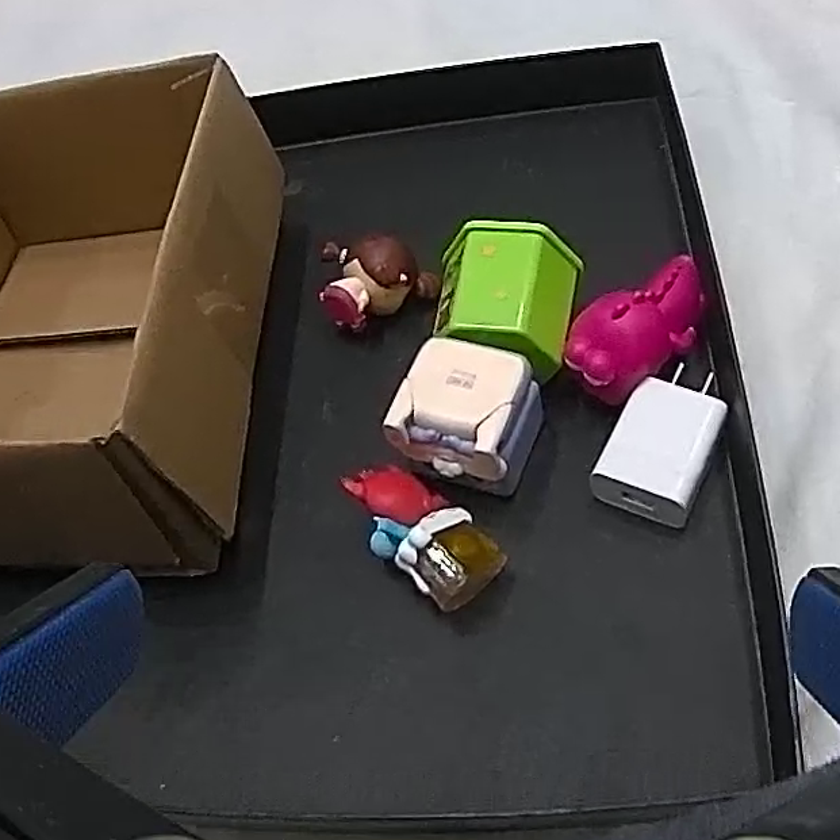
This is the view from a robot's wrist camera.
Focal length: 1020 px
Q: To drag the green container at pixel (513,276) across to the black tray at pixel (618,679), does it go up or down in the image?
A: Down.
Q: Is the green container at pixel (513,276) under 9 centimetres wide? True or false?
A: True.
